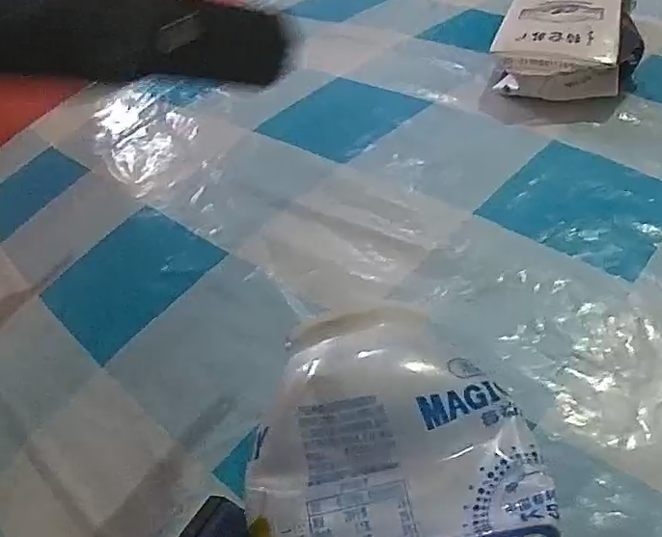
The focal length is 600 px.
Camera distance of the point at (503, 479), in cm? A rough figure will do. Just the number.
10
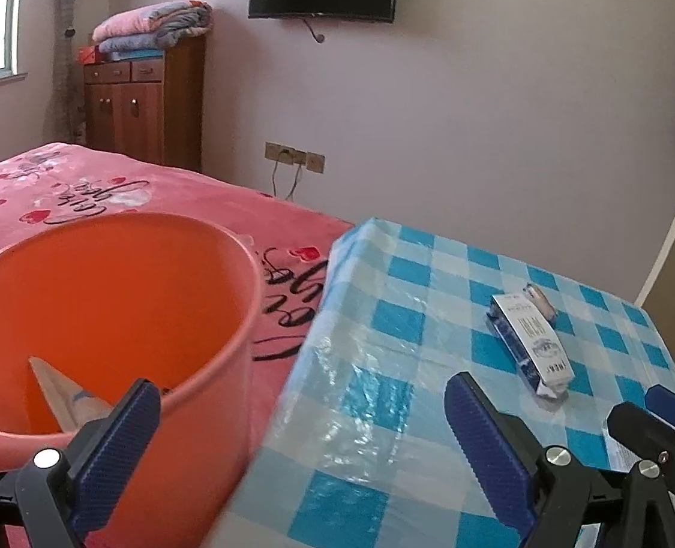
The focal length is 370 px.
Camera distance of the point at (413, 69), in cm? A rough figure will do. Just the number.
135
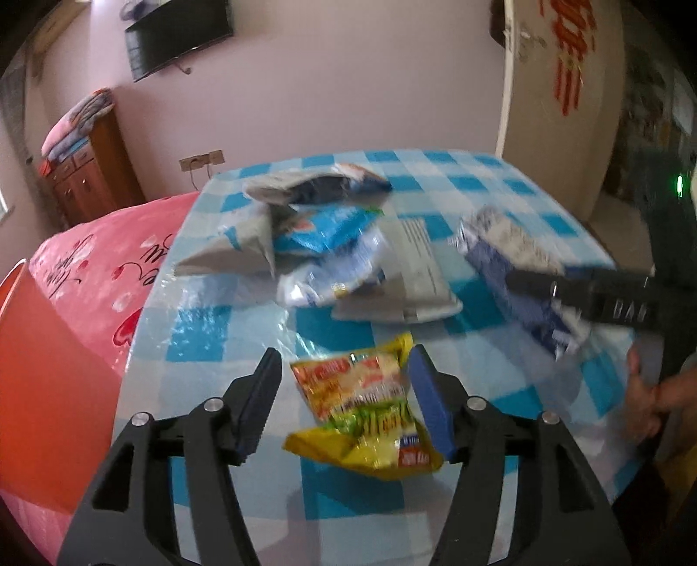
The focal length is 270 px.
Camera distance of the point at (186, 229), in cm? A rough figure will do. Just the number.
30
